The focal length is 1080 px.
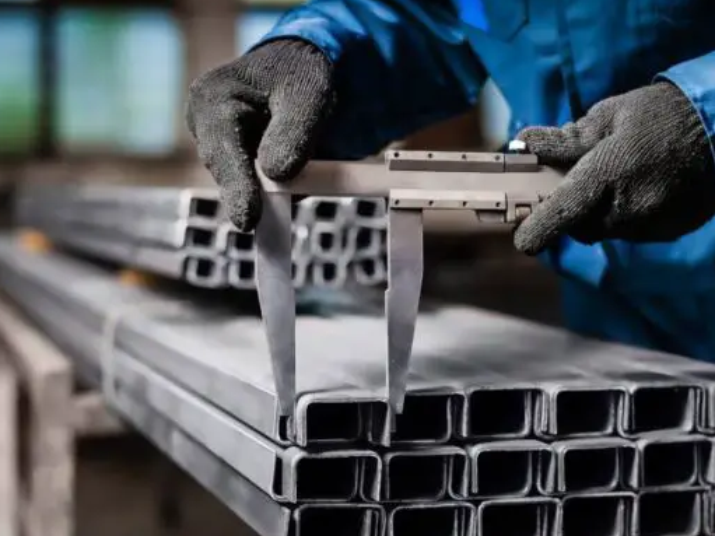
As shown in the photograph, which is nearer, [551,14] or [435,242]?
[551,14]

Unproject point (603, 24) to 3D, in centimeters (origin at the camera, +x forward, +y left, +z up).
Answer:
(108, -25, 24)

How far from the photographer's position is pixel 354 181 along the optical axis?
0.79 meters

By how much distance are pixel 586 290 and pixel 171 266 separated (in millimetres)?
510

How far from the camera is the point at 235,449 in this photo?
33.8 inches

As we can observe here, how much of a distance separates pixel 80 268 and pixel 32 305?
0.40ft

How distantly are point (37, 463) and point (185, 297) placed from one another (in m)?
0.31

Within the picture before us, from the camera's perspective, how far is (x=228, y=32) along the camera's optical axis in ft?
16.7

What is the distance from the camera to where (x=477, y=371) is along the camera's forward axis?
0.88m

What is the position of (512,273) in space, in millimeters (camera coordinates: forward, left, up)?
(3185, -458, -17)

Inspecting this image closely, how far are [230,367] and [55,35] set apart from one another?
448 centimetres

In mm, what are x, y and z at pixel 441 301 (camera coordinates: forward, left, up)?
(1585, -123, -49)

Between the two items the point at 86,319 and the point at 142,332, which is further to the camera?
the point at 86,319

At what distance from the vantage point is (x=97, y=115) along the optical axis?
17.1ft

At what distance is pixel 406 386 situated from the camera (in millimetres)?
792

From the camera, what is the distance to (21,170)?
16.3 feet

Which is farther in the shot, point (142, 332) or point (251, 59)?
point (142, 332)

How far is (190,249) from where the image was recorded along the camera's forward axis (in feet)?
4.07

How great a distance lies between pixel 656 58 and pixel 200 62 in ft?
13.7

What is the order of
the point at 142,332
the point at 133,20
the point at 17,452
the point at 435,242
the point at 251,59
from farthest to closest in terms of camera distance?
the point at 133,20 > the point at 435,242 > the point at 17,452 > the point at 142,332 > the point at 251,59

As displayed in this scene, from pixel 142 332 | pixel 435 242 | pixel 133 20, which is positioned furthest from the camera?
pixel 133 20

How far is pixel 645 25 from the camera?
105 cm

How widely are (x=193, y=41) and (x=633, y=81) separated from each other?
420 cm
